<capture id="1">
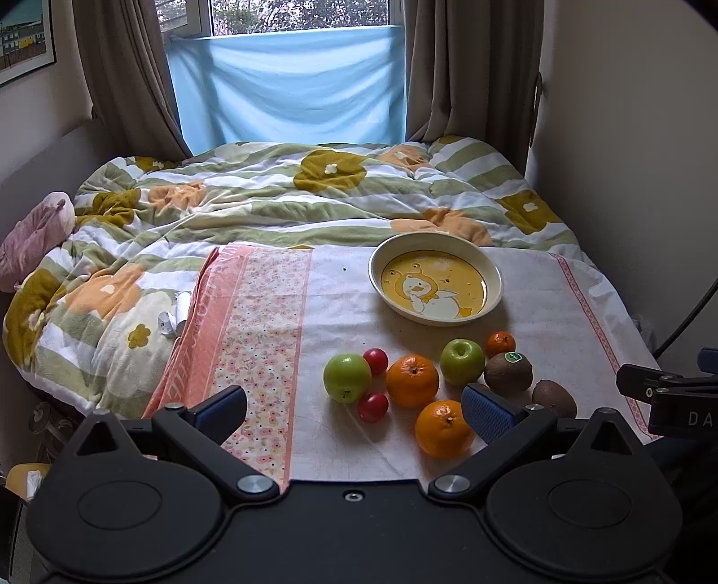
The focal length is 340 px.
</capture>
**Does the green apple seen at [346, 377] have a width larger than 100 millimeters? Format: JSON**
{"answer": false}

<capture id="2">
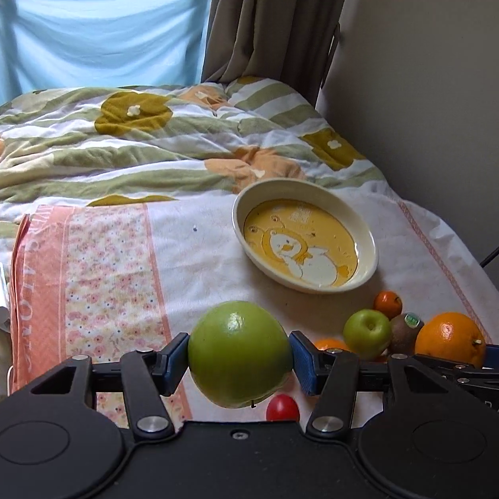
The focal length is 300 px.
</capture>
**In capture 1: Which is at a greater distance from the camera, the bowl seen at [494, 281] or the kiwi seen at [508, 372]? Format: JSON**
{"answer": "bowl"}

